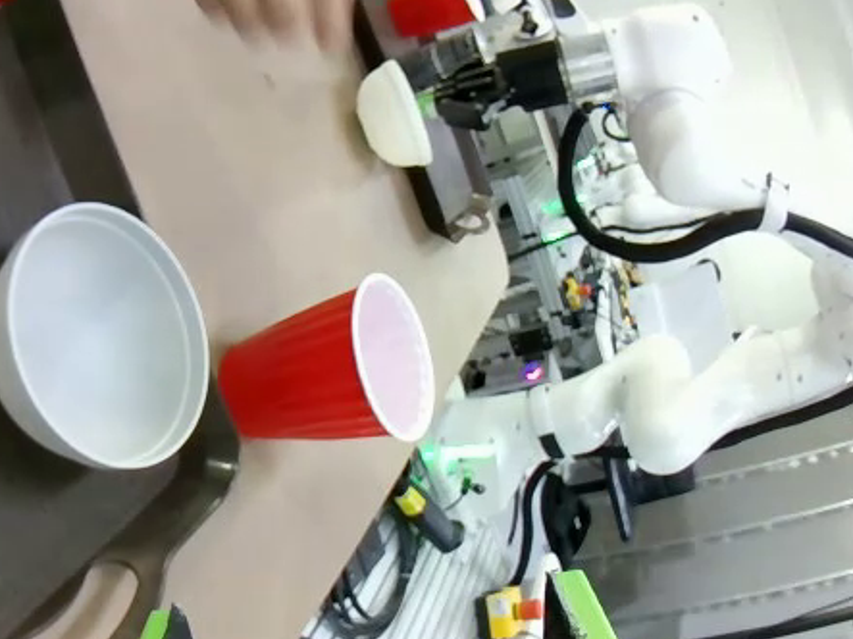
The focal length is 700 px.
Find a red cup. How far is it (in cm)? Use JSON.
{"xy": [343, 368], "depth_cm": 35.7}
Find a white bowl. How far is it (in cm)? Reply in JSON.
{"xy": [95, 339], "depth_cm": 30.8}
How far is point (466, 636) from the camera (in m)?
1.000
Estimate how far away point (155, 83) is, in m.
0.417
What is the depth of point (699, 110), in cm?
60.5
